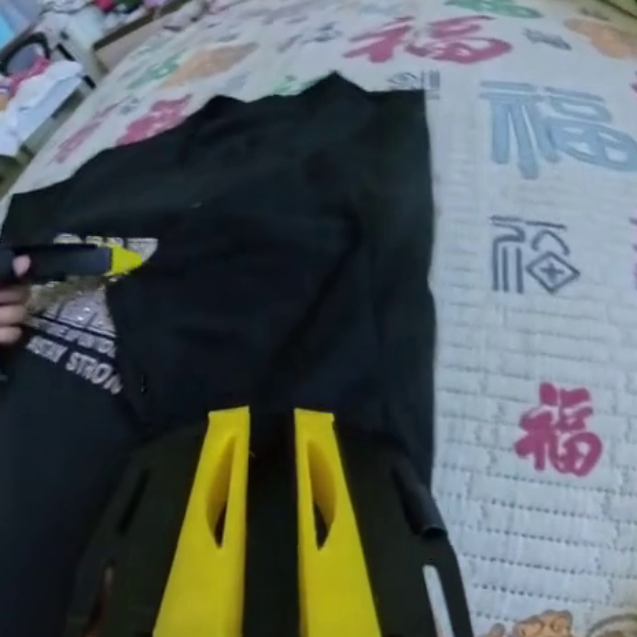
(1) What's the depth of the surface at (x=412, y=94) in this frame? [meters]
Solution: 0.327
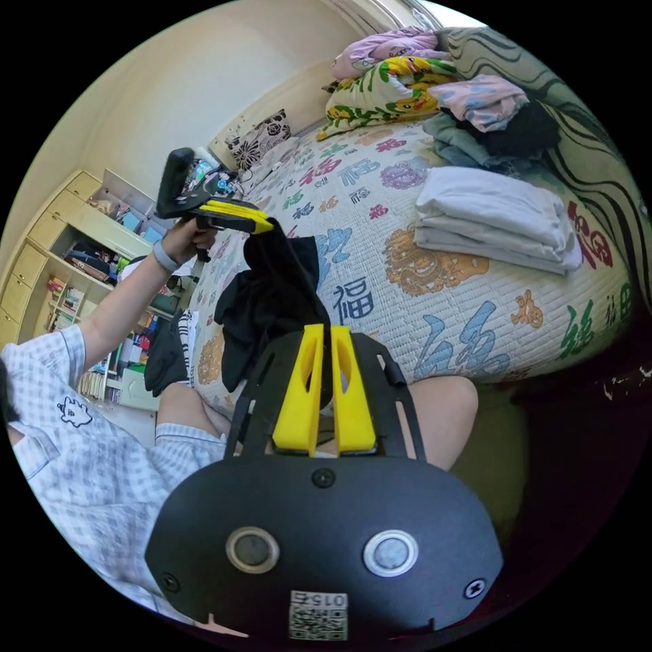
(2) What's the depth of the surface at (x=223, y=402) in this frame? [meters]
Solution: 0.456
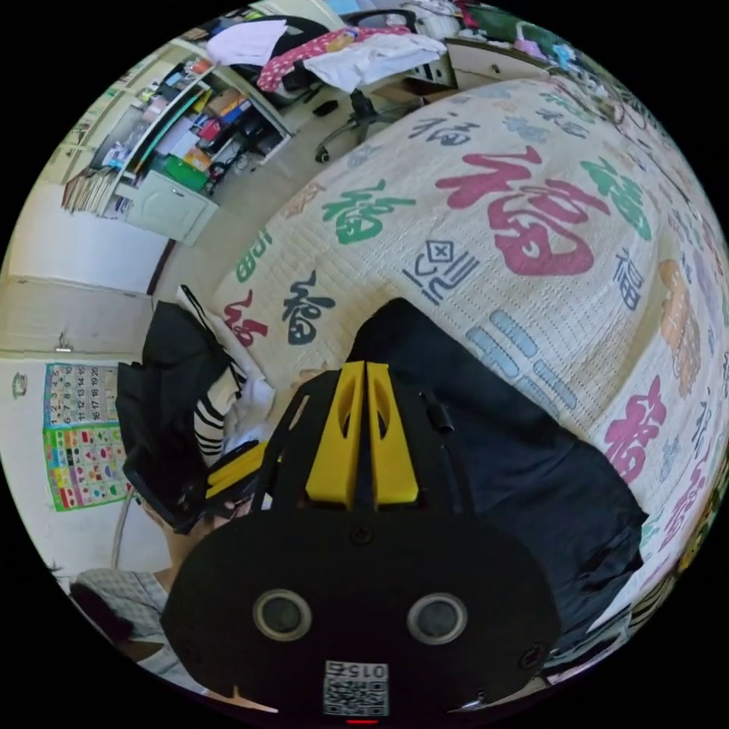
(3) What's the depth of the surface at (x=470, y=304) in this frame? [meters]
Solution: 0.159
